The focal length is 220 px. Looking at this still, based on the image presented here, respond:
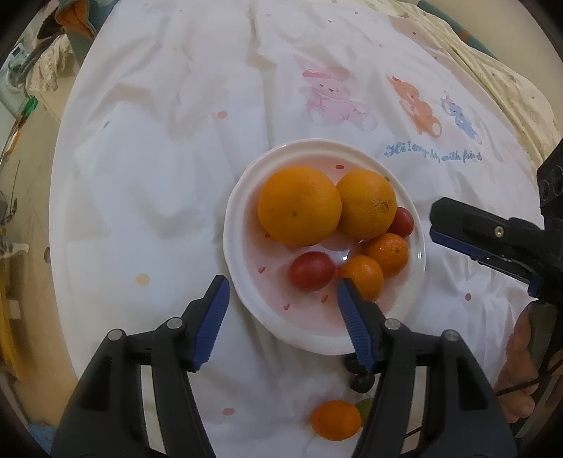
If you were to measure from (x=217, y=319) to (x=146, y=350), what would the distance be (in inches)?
1.59

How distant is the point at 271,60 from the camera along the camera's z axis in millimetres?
242

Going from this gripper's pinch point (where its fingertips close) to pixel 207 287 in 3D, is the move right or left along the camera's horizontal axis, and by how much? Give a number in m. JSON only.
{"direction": "left", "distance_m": 0.057}

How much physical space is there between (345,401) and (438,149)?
0.37m

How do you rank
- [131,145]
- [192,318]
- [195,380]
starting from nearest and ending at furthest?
[192,318], [195,380], [131,145]

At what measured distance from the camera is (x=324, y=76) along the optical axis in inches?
10.29

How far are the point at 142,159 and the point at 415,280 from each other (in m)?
0.29

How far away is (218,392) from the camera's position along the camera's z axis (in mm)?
129

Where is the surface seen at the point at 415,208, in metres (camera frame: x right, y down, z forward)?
(0.145, -0.019, 0.206)

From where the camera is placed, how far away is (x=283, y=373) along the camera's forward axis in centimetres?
15.1

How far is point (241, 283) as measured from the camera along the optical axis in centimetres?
15.1

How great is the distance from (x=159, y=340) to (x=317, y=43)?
443mm

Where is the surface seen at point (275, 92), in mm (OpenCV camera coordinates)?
(-9, -163, 227)

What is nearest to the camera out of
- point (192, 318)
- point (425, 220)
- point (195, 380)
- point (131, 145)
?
point (192, 318)

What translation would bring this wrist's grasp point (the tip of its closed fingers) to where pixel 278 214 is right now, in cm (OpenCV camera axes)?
(-0.3, -4.3, 2.4)

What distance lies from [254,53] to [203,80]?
0.10 meters

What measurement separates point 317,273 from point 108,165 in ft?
0.71

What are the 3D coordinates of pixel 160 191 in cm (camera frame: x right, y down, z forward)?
(-10.5, -3.0, 16.4)

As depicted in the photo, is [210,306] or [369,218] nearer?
[210,306]

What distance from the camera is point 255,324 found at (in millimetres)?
156

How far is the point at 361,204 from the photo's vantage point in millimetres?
167

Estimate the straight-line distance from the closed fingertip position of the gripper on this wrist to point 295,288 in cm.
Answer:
5.2

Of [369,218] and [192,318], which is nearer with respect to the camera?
[192,318]

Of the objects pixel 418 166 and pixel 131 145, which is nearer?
pixel 131 145

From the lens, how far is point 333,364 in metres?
0.16

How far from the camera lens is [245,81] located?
8.77 inches

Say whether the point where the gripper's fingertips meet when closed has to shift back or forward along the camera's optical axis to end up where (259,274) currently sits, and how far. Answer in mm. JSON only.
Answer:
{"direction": "forward", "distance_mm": 41}
